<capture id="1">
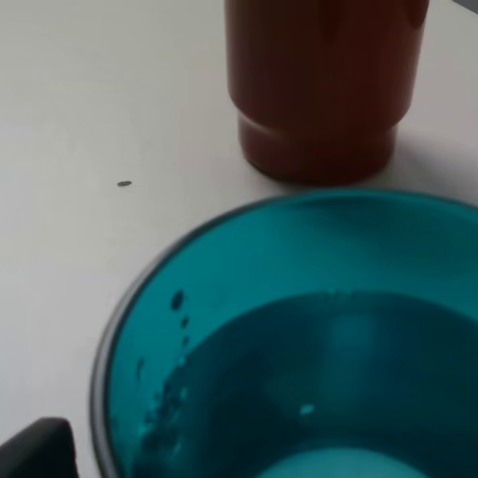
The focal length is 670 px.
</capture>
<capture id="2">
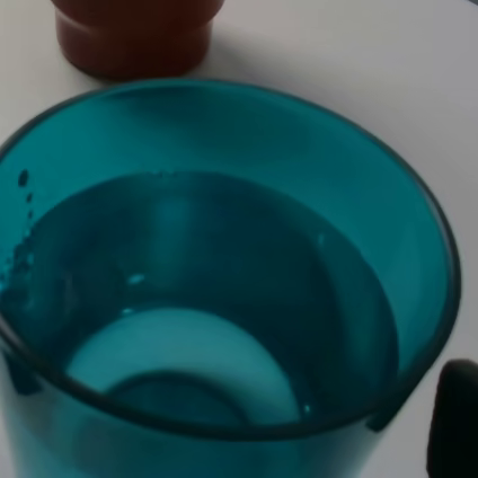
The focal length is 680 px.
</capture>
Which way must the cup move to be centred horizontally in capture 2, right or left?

right

